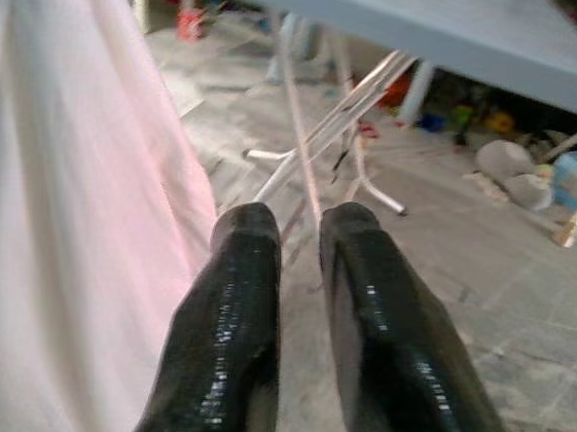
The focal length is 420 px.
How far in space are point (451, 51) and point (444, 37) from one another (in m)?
0.019

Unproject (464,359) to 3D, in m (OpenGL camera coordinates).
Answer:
(0.030, -0.024, -0.071)

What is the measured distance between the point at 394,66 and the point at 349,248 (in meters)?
0.791

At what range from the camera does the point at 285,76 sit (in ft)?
2.661

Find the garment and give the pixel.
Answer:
(75,224)

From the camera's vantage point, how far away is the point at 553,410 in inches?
39.00

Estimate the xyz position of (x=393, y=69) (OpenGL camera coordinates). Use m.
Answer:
(0.198, 0.276, -0.790)

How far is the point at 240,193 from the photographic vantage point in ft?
4.411

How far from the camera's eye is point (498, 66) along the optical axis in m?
0.502

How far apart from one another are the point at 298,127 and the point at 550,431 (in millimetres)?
881

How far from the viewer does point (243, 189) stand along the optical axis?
4.478ft

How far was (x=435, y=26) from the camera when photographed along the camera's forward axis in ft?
1.663

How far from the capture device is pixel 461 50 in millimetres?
507

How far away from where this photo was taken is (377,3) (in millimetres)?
523

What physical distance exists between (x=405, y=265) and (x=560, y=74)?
535 millimetres
